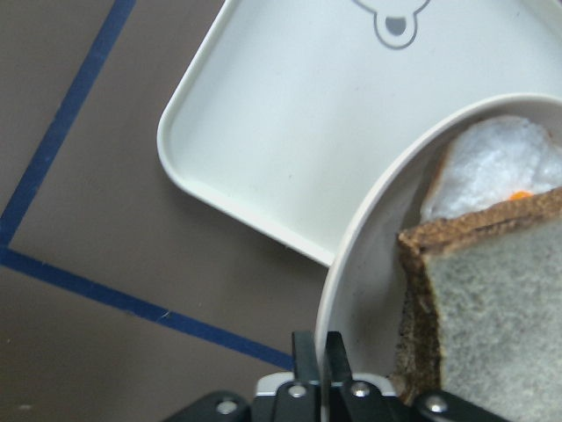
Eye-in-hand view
Looking at pixel x=290, y=230 and pixel x=99, y=83, the camera sits closer to pixel x=99, y=83.
Pixel x=380, y=116 lies at roughly 29.8 centimeters from the camera.
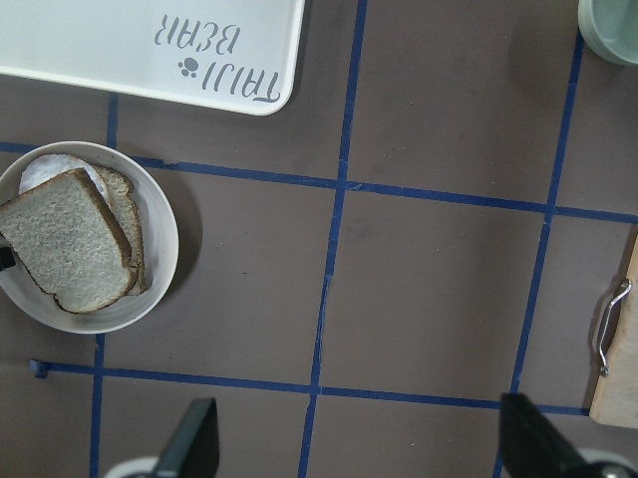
Pixel x=615, y=431 lies at roughly 56.8 centimeters from the camera.
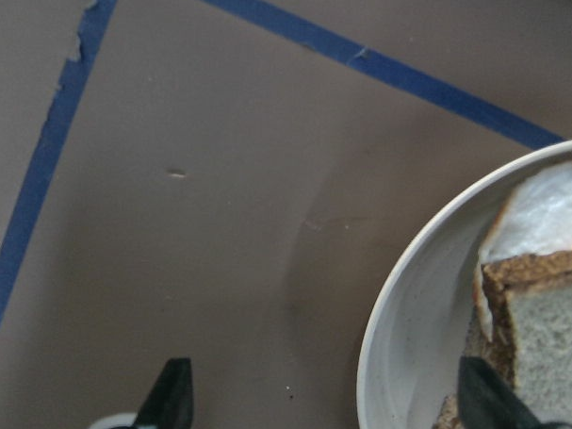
Pixel x=231, y=230 lies at roughly 17.6 centimeters from the camera.
